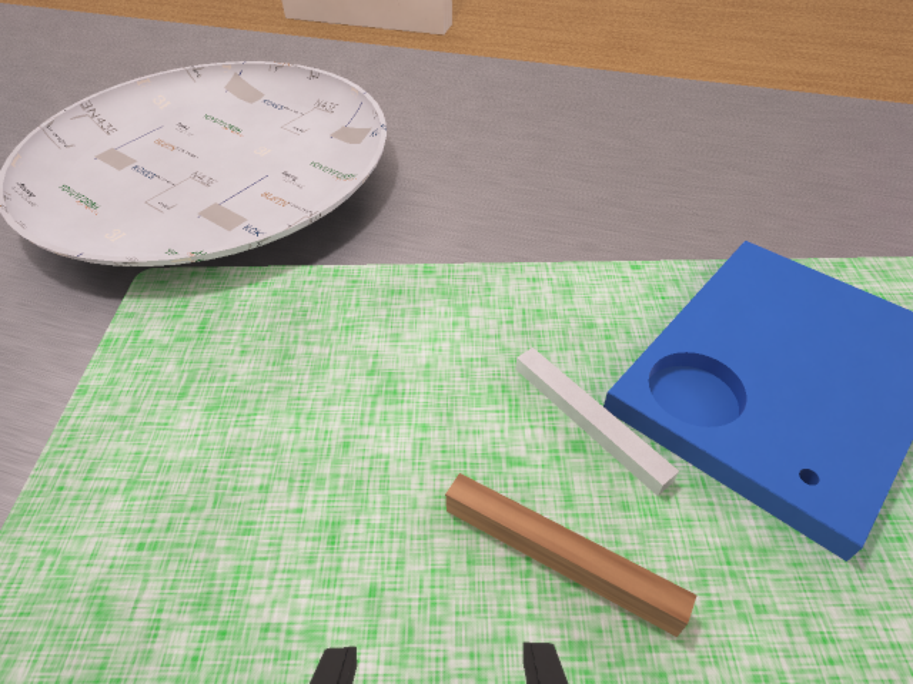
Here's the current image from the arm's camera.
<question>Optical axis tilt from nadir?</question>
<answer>42 deg</answer>
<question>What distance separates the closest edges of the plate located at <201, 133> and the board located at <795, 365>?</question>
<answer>21 cm</answer>
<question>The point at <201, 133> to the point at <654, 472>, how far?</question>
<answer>44 cm</answer>
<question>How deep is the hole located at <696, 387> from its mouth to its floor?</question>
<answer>1 cm</answer>
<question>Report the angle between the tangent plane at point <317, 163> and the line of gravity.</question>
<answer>90 deg</answer>
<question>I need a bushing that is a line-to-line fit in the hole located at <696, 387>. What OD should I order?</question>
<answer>5 cm</answer>
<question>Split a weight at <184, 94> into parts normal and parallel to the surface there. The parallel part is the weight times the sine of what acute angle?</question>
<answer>26 deg</answer>
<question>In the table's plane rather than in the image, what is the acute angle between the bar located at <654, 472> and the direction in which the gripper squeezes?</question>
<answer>53 deg</answer>
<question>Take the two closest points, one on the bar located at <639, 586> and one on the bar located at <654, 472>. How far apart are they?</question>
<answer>4 cm</answer>
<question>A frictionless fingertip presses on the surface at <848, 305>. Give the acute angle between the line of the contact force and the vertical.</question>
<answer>0 deg</answer>
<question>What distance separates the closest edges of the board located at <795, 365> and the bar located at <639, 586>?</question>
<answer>6 cm</answer>
